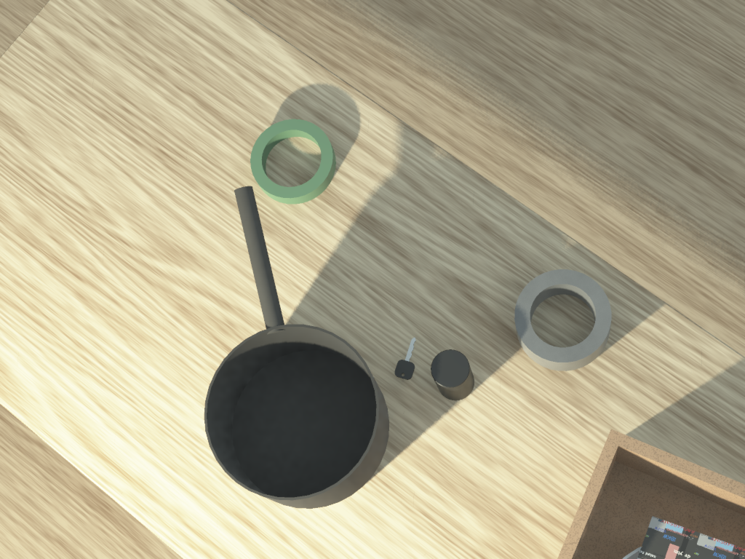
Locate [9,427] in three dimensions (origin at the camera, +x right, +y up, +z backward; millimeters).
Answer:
(-675, -275, -2576)

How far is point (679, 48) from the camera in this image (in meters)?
2.593

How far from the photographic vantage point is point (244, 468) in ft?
5.439

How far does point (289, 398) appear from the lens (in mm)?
1673

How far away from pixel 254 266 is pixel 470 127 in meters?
1.097

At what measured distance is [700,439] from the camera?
1.597 metres

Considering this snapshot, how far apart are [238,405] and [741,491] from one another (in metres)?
0.598

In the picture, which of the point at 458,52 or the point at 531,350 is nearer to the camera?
the point at 531,350

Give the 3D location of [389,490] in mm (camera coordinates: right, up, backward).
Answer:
(20, -249, -1631)

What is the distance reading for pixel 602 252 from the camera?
2.509m

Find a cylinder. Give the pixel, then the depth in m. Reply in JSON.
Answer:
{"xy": [452, 375], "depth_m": 1.574}

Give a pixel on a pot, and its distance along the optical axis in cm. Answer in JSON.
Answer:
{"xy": [293, 402], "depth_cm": 167.1}

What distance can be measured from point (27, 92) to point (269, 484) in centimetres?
62.5

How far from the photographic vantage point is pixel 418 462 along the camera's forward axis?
64.37 inches

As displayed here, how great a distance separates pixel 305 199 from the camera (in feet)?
5.690

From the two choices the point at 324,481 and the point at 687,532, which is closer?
the point at 687,532

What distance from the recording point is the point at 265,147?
174.4 centimetres

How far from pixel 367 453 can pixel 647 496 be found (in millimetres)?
329

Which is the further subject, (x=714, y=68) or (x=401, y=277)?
(x=714, y=68)
